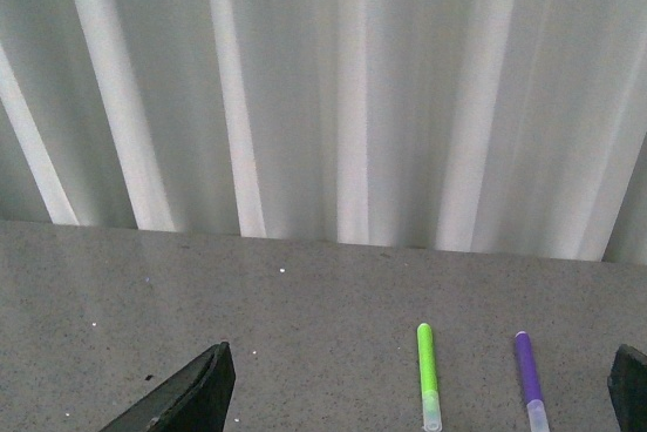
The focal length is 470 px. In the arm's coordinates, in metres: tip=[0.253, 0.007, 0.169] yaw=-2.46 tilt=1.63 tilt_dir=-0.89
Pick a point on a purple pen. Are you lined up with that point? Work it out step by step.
Purple pen: pixel (530, 383)
Spot straight below the gripper: below the picture
Gap right in the picture ≈ 0.150 m
Gap up in the picture ≈ 0.269 m
Picture right, in the arm's axes = (cos(yaw), sin(yaw)) = (cos(-2.46), sin(-2.46)) = (-0.777, -0.630)
Picture up, in the arm's axes = (-sin(yaw), cos(yaw)) = (0.630, -0.777)
Move = gap right × picture right + gap up × picture up = 0.150 × (-0.777, -0.630) + 0.269 × (0.630, -0.777) = (0.053, -0.304) m
New position = tip + move = (0.253, 0.007) + (0.053, -0.304) = (0.306, -0.297) m
Length of the move = √(0.053² + (-0.304)²) = 0.309 m
Lined up (within 0.02 m)? 0.309 ≥ 0.02, so no
